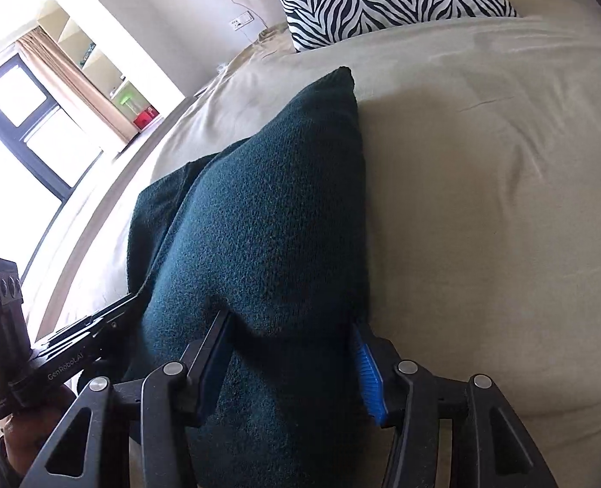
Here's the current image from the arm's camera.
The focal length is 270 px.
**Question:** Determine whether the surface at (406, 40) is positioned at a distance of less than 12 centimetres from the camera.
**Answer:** nope

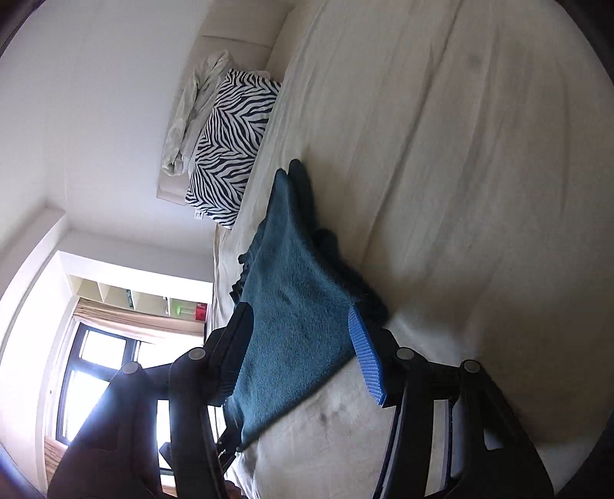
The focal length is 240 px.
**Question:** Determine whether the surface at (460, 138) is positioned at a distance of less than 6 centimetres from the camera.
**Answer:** nope

